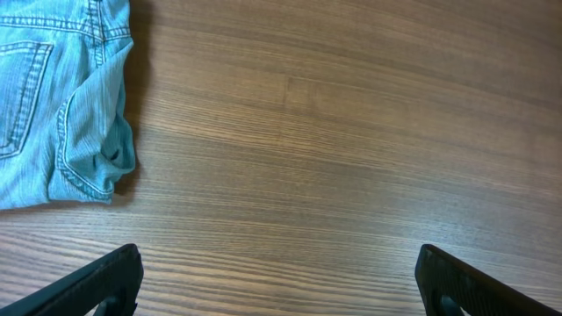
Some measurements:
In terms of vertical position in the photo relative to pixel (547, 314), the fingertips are further up.
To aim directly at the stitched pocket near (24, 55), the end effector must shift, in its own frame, up.
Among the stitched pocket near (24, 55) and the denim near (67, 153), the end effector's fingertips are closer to the denim.
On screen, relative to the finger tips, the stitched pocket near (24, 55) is higher.
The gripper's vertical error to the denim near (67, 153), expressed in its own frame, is 0.025 m down.
